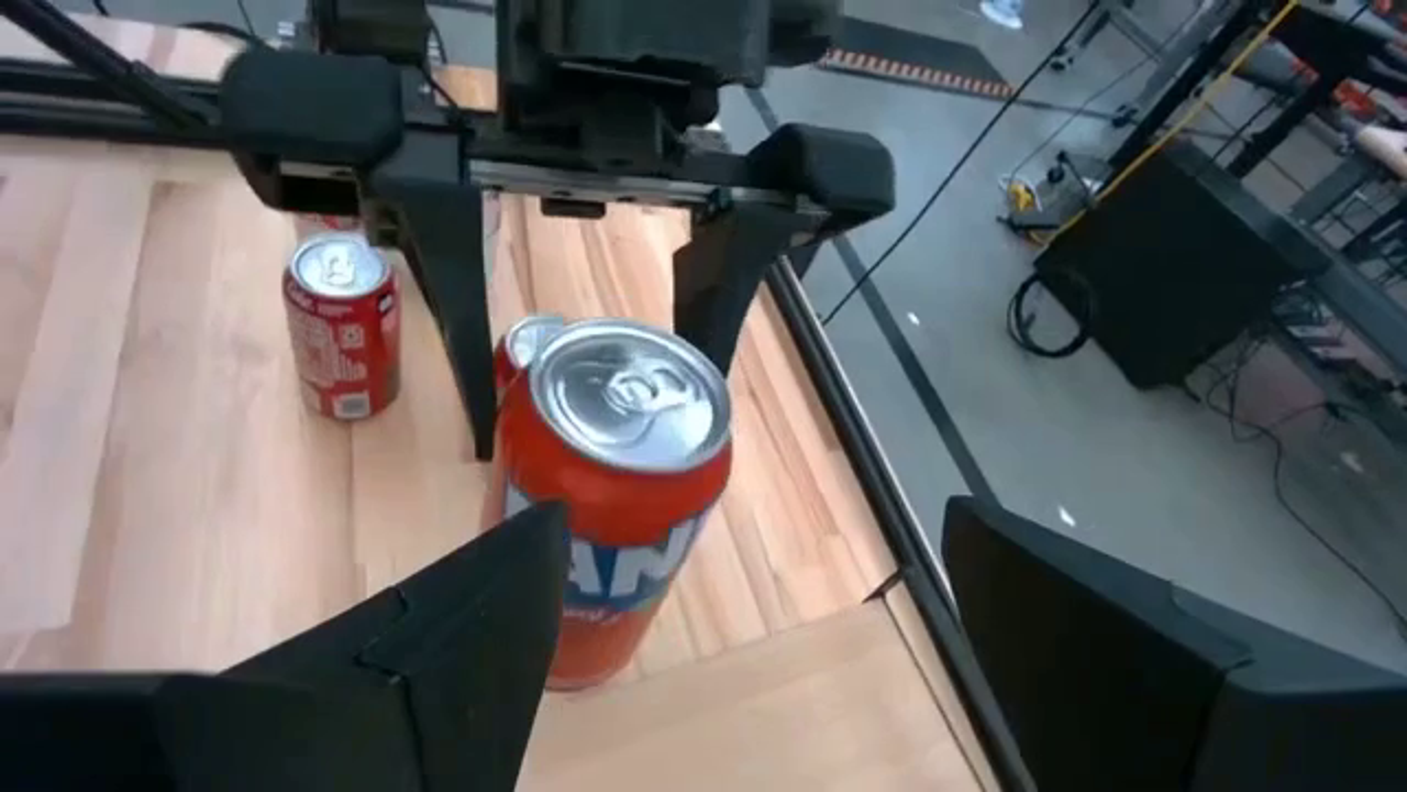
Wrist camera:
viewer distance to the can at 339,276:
0.413 metres
